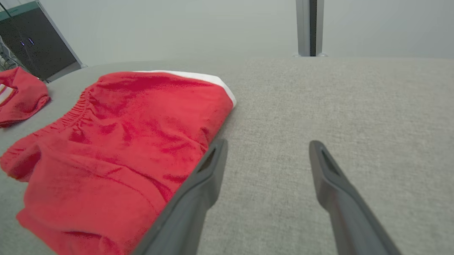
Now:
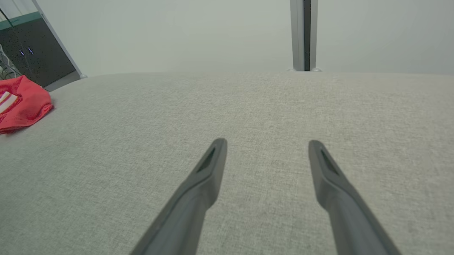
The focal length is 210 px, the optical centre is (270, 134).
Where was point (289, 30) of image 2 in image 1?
[294, 12]
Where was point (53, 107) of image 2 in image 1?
[50, 99]
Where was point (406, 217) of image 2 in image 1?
[429, 220]
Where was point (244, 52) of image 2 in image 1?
[246, 38]
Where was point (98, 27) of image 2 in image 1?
[96, 14]
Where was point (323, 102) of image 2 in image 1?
[332, 89]
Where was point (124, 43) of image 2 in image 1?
[122, 31]
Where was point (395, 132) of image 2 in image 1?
[413, 123]
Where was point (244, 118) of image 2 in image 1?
[247, 109]
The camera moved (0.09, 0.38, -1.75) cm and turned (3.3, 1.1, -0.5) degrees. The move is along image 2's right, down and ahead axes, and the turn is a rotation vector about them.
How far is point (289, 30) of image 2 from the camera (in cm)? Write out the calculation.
Match in image 1: (294, 12)
Lens distortion: small
Without the rotation = (294, 12) rotated by (-3.3, -1.1, 0.5) degrees = (290, 28)
Disparity in y = 28 − 30 = -2 px, too small to triangulate
Depth ≈ 60.3 cm
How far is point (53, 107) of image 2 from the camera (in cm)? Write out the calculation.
Match in image 1: (50, 99)
Lens distortion: too large to triangulate
Depth ≈ 37.1 cm
